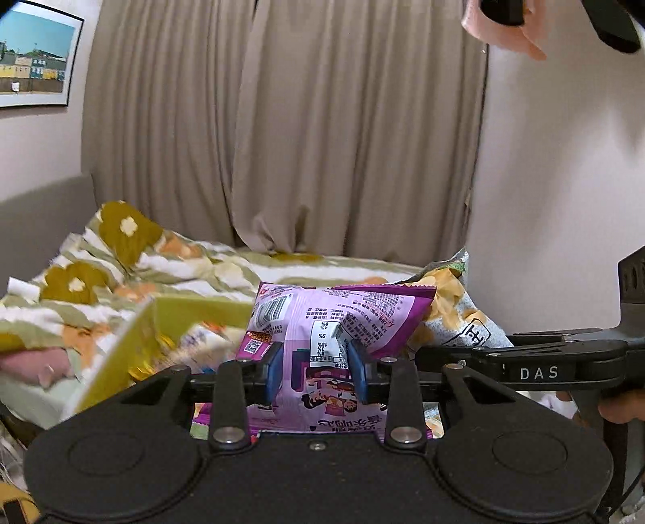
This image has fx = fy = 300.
Question: In terms of distance to the camera, which is greater: the yellow snack box near column 133, row 343 or the spot at pixel column 144, row 99? Tell me briefly. If it isn't there, say "missing".
Answer: the spot at pixel column 144, row 99

